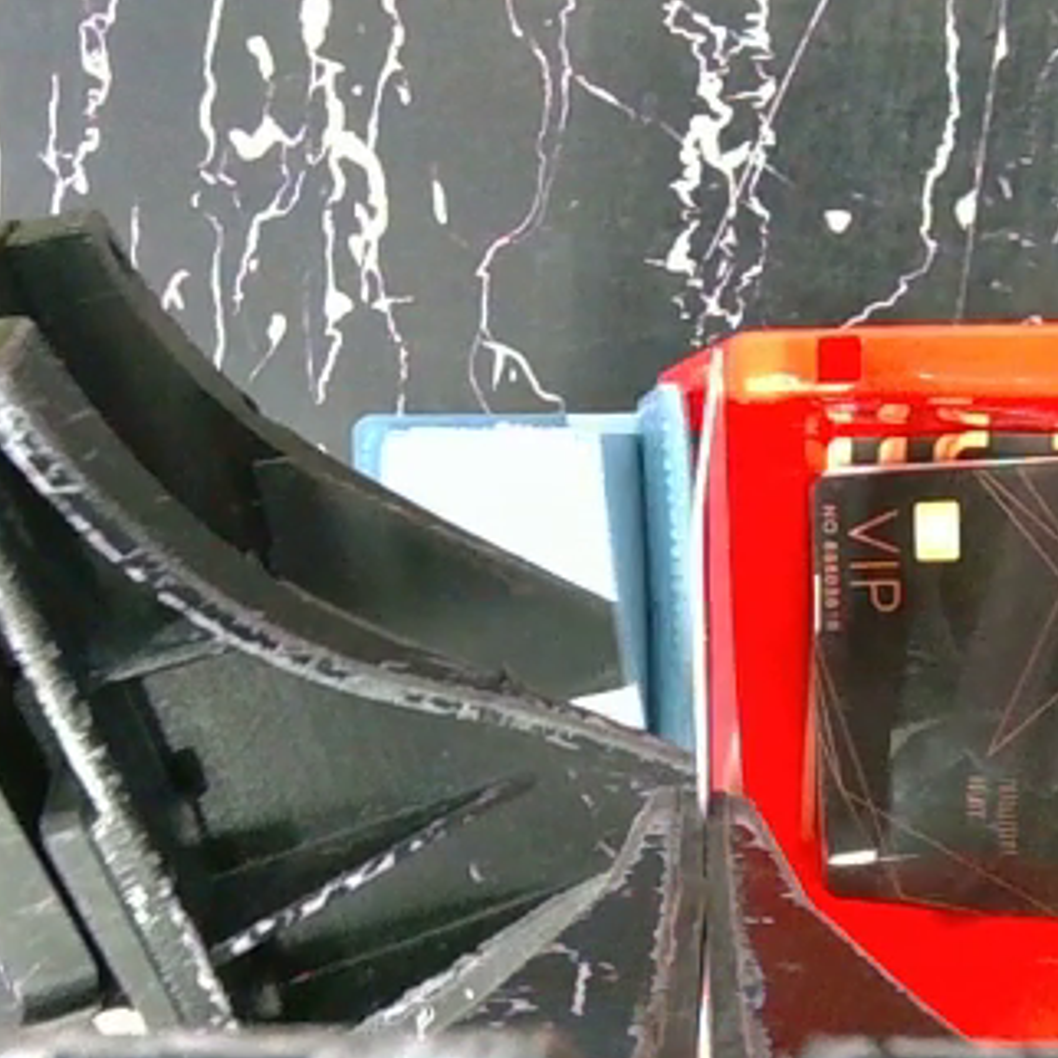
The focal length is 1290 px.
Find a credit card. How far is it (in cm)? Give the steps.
Location: (954, 570)
Opposite edges: (957, 464), (957, 908)
Apparent size = 908 - 464 = 444 px
Real size ~ 8.5 cm
Depth = focal length * real size / apparent size = 1290 * 8.5 / 444 = 24.7 cm
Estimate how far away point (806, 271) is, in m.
0.268
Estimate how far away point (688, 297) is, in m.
0.280
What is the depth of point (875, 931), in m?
0.251
